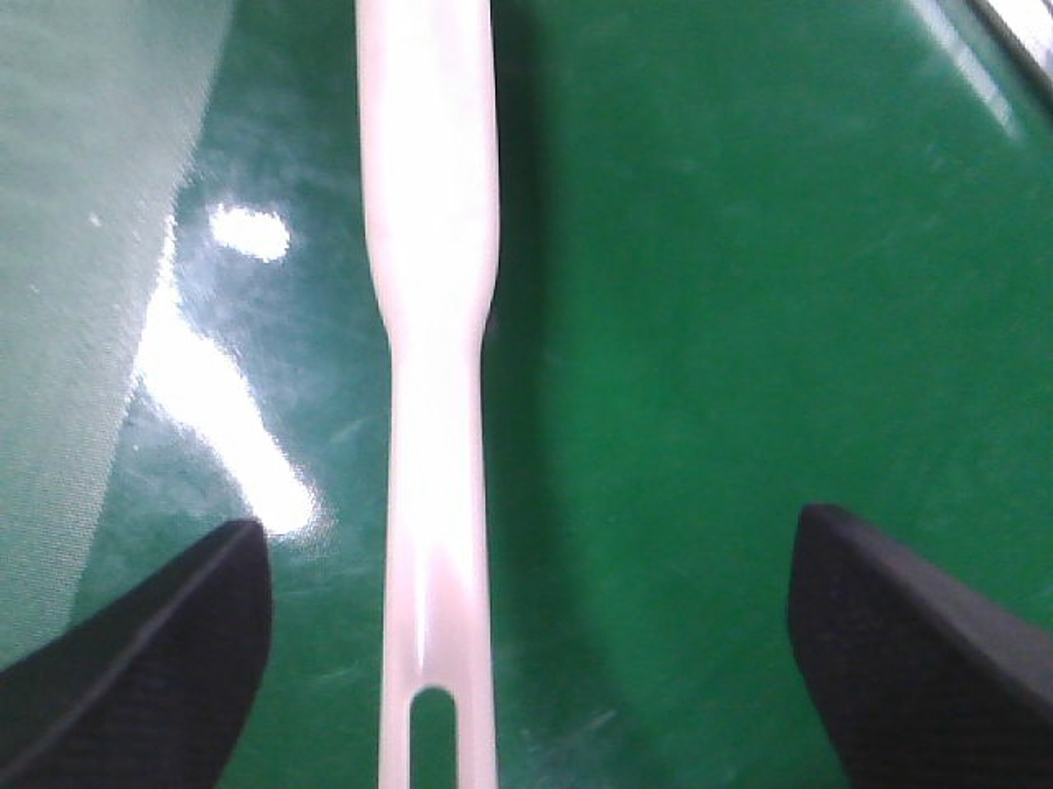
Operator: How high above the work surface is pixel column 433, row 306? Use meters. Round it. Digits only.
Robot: 0.06
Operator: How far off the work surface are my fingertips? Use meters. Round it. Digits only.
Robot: 0.15
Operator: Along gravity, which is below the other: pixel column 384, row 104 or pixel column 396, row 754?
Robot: pixel column 384, row 104
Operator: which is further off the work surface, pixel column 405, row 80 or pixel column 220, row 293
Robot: pixel column 405, row 80
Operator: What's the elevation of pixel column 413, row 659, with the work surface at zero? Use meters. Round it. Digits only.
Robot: 0.08
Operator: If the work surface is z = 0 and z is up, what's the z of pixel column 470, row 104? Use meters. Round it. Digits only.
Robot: 0.06
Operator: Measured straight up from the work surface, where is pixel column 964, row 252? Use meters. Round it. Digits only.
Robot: 0.00
